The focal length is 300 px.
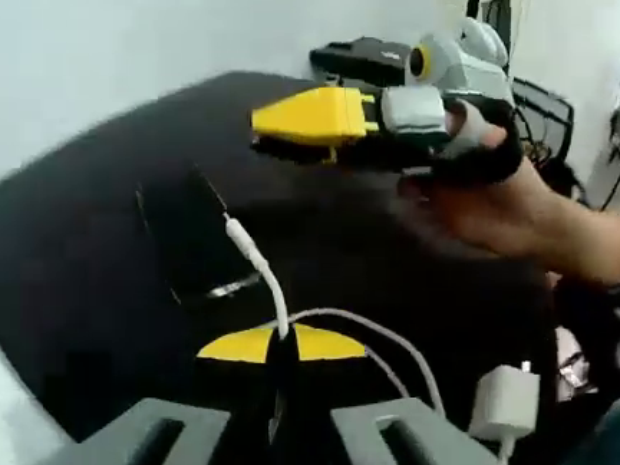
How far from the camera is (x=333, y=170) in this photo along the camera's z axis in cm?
36.0

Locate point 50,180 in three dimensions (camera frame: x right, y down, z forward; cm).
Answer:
(-32.3, -5.5, 27.4)

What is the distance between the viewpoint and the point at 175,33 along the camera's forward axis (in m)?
0.461

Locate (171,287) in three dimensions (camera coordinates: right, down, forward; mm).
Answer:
(-102, 44, 208)

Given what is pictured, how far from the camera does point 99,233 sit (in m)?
0.232

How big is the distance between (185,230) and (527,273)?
350 mm

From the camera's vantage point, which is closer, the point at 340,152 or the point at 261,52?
the point at 340,152

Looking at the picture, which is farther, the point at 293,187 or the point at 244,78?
the point at 244,78

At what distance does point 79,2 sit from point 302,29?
0.836m

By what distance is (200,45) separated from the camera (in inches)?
21.18

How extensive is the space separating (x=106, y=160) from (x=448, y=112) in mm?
383

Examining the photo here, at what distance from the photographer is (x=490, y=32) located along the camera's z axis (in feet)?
0.532

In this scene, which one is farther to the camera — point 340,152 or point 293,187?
point 293,187

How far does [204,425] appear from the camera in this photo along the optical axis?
56 mm

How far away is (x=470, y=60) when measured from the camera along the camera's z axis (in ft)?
0.542

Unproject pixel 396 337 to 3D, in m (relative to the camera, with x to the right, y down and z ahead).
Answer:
(0.063, 0.077, 0.204)

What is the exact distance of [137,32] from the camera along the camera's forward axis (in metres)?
0.379

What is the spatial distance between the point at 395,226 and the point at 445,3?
2212 mm

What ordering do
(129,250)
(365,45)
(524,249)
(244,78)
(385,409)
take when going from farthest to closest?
1. (365,45)
2. (244,78)
3. (129,250)
4. (524,249)
5. (385,409)

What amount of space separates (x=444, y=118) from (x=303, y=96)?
0.254 feet

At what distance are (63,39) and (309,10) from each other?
35.79 inches

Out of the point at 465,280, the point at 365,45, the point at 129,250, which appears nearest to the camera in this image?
the point at 129,250

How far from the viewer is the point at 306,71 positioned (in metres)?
1.081
